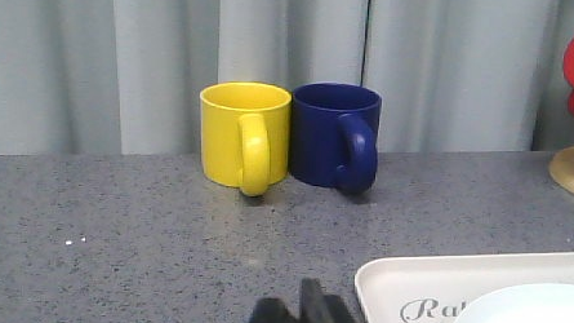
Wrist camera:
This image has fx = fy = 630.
Q1. Poking the navy mug at (334, 116) so it drifts toward the yellow mug at (245, 114): right or left side, as the camera sees it?
A1. right

Q2. Which piece, right or left, would the yellow mug at (245, 114) land in if the picture were sliced top to bottom at a point between the yellow mug at (245, 114) and the navy mug at (334, 116)?
A2. left

